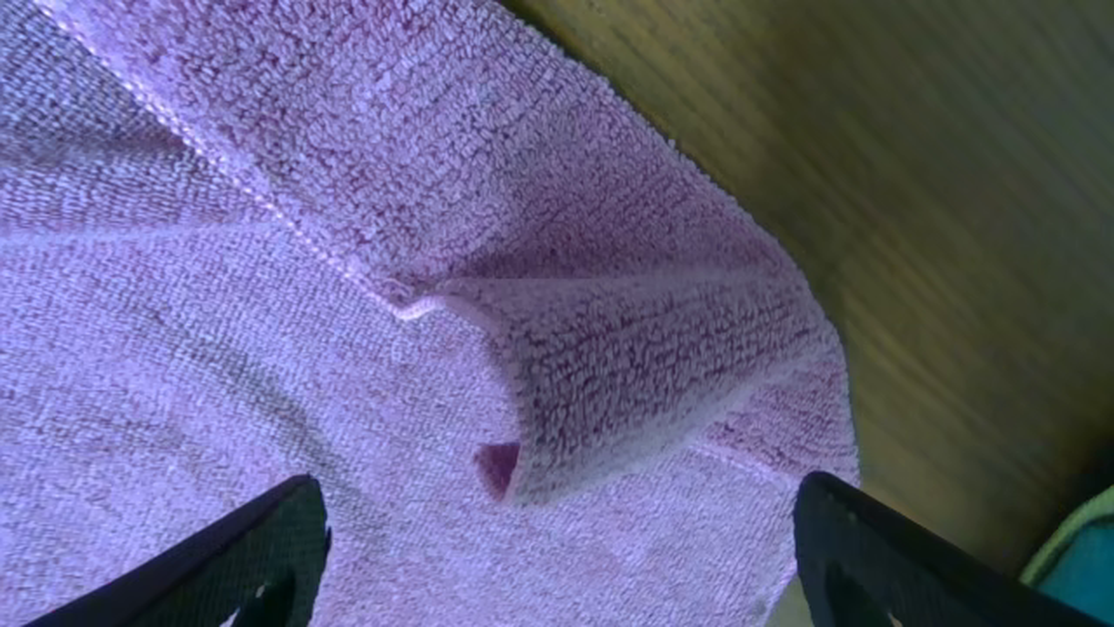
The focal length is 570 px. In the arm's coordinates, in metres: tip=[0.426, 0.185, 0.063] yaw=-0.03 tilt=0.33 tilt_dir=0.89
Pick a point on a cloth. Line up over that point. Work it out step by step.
Cloth: at (376, 267)
Where the gripper would land: (503, 390)
Offset right in the picture ≈ -0.032 m
Offset up in the picture ≈ 0.037 m
Picture right, in the arm's axes = (cos(yaw), sin(yaw)) = (cos(-0.03), sin(-0.03)) = (1.000, -0.030)
Picture up, in the arm's axes = (-sin(yaw), cos(yaw)) = (0.030, 1.000)
Move = offset right × picture right + offset up × picture up = -0.032 × (1.000, -0.030) + 0.037 × (0.030, 1.000) = (-0.031, 0.038) m
Target = tip + move = (0.426, 0.185) + (-0.031, 0.038) = (0.395, 0.223) m
Length of the move = √((-0.031)² + 0.038²) = 0.049 m
Lined up before moving (within 0.02 m)? 0.049 ≥ 0.02, so no
